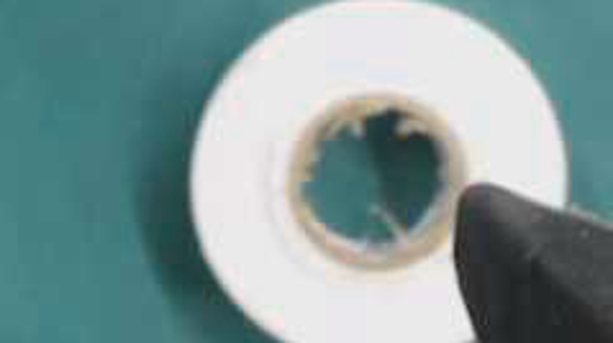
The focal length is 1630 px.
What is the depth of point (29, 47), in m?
0.353
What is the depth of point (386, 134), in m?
0.352
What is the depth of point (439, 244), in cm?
33.7
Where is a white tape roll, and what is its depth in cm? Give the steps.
Location: (342, 298)
Edges: (264, 330), (475, 21)
Size in pixels = √((475 - 264)² + (330 - 21)²) = 374 px
True size ≈ 7.7 cm
Depth = focal length · true size / size in pixels = 1630 · 7.7 / 374 = 33.6 cm
